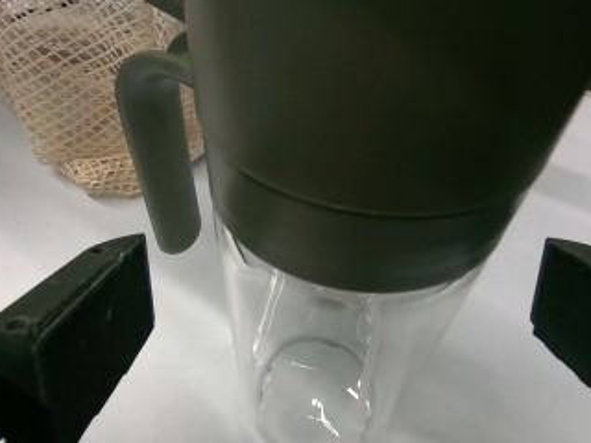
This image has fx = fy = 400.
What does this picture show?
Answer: A clear container with a dark green top and handle stands on a white surface between the black fingers of a gripper.
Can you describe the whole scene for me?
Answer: A transparent container with a large dark green top and a matching handle stands on a plain white surface. Black gripper fingers reach in from the left and right edges. Behind it, a beige mesh bag lies on the same surface.
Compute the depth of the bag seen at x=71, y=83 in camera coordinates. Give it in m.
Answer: 0.220 metres
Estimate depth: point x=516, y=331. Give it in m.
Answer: 0.191 metres
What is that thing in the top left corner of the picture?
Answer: It is a beige mesh bag.
